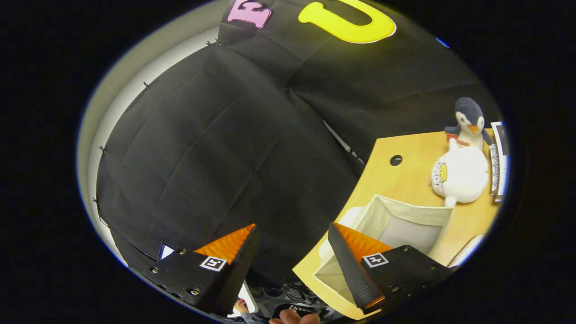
Distance to the point at (178, 189) exceeds distance to the point at (395, 214) by how much?
[A] 5.6 inches [B] 24.6 inches [C] 11.8 inches [D] 51.3 inches
=> [C]
From the camera's viewpoint, is the wooden table near (405, 180) closer in than the point at (245, 132)?
[A] No [B] Yes
=> [B]
Please identify which of the point at (318, 264) and the point at (205, 138) is nearest the camera.
[A] the point at (318, 264) [B] the point at (205, 138)
=> [A]
Depth reading at the point at (265, 74)?
[A] 142.8 inches [B] 29.7 inches [C] 65.2 inches
=> [B]
How much distance separates the camera from the point at (356, 105)?
[A] 49.9 inches [B] 24.5 inches [C] 101.6 inches [D] 206.7 inches
=> [B]
